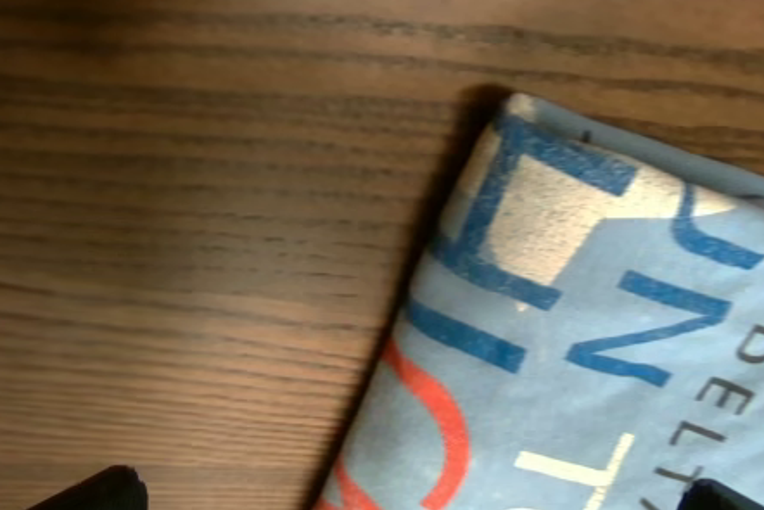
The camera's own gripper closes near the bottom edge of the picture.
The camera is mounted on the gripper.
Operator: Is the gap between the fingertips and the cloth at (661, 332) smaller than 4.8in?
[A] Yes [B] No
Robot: A
